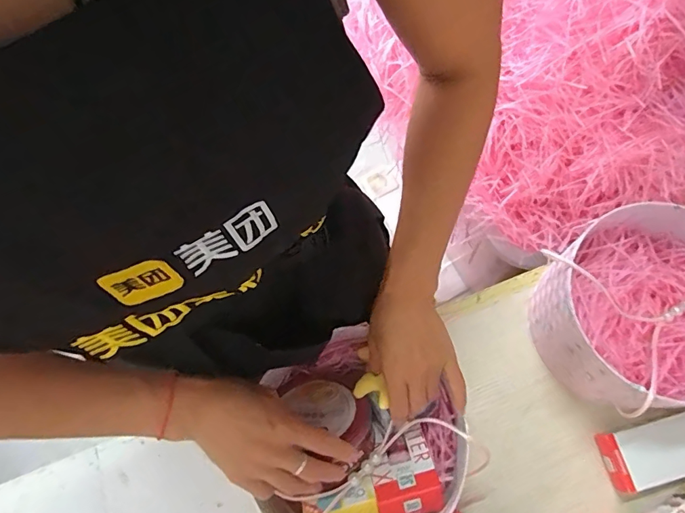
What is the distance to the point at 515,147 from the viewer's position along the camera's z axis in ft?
2.261

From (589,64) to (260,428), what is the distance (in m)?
0.659

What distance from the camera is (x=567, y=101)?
65.7 centimetres

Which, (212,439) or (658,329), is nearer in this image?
(212,439)

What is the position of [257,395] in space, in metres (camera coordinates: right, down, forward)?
(-0.074, 0.123, 0.400)

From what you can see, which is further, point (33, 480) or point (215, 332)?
point (33, 480)

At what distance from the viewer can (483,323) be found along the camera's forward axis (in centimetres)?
60.9

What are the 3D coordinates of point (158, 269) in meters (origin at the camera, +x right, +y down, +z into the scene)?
(-0.091, 0.006, 0.230)

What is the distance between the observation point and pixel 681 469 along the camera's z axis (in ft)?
1.637

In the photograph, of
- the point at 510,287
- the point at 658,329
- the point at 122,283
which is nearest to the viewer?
the point at 122,283

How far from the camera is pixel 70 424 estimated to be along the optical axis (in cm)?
33.3

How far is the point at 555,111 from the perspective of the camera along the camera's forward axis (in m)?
0.668

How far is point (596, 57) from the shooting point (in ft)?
2.065

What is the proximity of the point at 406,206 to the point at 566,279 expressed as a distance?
0.731 feet

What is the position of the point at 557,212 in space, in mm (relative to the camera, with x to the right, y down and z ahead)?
(355, -72, 714)

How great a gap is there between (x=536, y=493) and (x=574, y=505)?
4.7 centimetres

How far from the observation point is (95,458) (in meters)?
0.605

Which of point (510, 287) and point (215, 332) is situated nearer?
point (215, 332)

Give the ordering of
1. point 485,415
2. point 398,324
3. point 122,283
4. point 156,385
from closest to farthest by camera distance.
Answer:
point 122,283 → point 156,385 → point 398,324 → point 485,415

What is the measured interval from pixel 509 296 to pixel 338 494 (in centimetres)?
35.6

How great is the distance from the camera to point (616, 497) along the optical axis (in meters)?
0.521

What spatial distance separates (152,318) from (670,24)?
0.737 m

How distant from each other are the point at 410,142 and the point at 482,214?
1.198 ft
